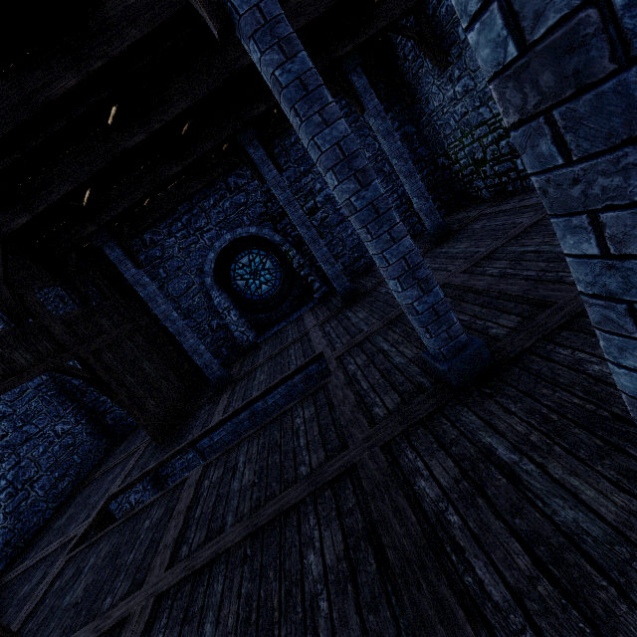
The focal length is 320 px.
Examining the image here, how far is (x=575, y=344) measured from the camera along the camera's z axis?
10.2 ft

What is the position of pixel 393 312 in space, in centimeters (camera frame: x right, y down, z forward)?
(157, -14, 666)

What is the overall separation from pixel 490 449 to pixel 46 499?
38.7 feet

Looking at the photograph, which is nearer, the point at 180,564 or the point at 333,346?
the point at 180,564

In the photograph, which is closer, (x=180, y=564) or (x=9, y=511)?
(x=180, y=564)

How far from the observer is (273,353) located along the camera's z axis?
952 cm

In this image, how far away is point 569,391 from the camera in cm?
274

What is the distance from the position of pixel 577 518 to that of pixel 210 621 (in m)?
3.13

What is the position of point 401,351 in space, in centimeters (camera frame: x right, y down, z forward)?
(133, 53, 508)

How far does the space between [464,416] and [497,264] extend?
3686mm

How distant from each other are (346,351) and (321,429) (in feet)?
7.10

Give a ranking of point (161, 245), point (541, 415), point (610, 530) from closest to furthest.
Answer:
point (610, 530) → point (541, 415) → point (161, 245)

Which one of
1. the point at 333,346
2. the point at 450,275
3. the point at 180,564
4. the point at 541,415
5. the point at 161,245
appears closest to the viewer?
the point at 541,415

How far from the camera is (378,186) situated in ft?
9.92

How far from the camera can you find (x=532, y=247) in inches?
216

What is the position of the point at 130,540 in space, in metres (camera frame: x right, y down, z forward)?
(-2.96, 3.51, 5.02)

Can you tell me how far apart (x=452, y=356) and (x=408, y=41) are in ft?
34.7

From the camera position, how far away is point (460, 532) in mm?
2281

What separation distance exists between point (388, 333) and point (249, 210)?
772 centimetres

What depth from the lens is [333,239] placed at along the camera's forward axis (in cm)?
1182

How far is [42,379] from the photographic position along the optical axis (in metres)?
11.1

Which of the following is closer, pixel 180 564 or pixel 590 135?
pixel 590 135

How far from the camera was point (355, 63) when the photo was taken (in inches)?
323
